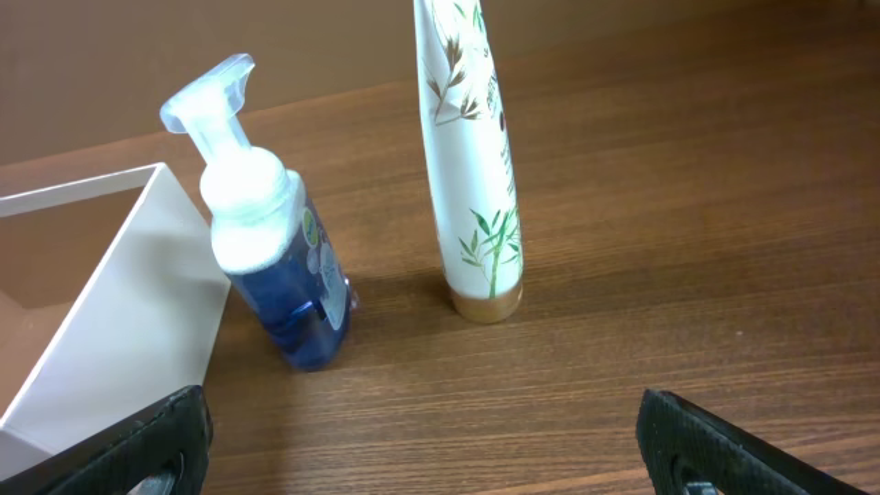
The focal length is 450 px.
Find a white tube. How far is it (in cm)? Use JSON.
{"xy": [470, 165], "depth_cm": 20.3}
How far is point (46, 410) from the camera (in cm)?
17.9
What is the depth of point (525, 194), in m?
0.372
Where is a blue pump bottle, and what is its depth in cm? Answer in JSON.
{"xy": [272, 234], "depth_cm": 21.8}
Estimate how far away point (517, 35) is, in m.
0.562
